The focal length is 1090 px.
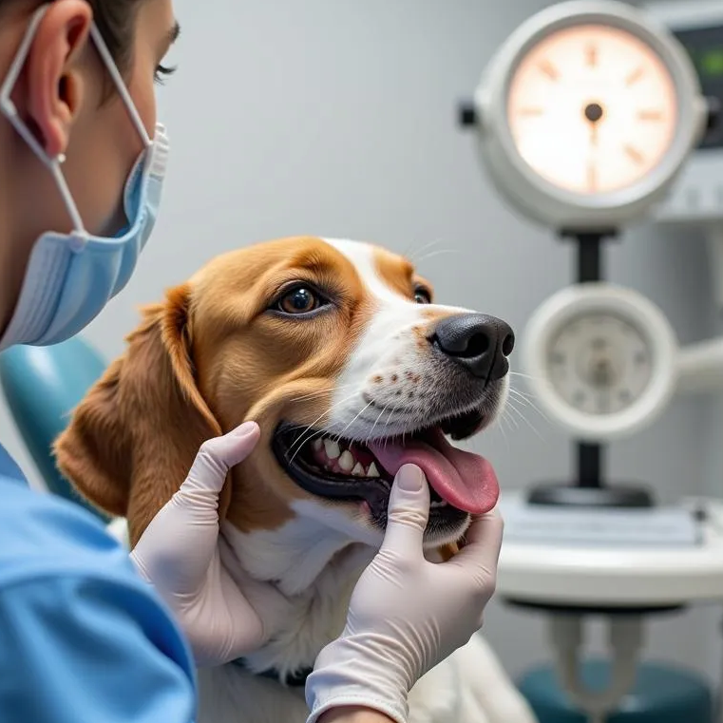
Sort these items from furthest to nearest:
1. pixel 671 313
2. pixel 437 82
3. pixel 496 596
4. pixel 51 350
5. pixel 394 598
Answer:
pixel 671 313 → pixel 437 82 → pixel 496 596 → pixel 51 350 → pixel 394 598

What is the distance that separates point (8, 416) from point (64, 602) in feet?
4.44

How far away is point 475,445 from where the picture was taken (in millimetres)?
2017

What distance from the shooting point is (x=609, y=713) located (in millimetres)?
1937

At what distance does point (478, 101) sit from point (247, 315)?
825 mm

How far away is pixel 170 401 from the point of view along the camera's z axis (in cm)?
90

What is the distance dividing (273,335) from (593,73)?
2.93ft

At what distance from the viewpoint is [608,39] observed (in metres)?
1.61

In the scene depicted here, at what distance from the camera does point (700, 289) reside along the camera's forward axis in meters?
2.68

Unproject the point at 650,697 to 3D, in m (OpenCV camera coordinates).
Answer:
(0.54, 0.63, 2.02)

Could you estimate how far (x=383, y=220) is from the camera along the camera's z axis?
2.10m

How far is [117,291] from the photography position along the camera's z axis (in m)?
0.78

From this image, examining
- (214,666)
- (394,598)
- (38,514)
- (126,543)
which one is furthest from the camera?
(126,543)

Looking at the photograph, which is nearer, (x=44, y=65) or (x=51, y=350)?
(x=44, y=65)

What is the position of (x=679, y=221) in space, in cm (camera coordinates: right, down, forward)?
(65, -29, 226)

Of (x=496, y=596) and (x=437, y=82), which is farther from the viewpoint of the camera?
(x=437, y=82)

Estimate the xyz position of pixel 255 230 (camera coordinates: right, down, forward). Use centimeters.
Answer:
(-18, -23, 190)

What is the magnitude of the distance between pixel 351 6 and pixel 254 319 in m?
1.28

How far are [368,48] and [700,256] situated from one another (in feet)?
3.46

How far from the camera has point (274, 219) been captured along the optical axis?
6.34 feet

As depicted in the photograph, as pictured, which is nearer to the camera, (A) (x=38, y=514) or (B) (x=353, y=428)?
(A) (x=38, y=514)

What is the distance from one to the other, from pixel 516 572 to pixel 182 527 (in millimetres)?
721

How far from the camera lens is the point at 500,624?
2401 mm
